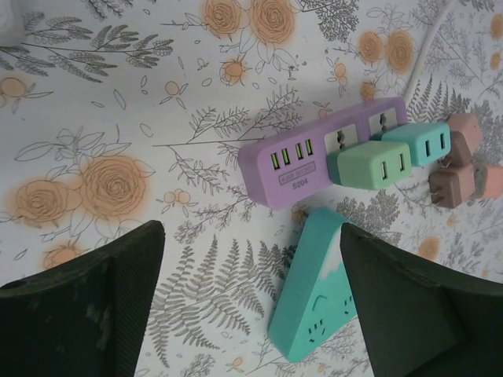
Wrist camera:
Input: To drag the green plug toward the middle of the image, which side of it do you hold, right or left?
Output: Left
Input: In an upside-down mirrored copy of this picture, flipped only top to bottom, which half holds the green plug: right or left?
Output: Right
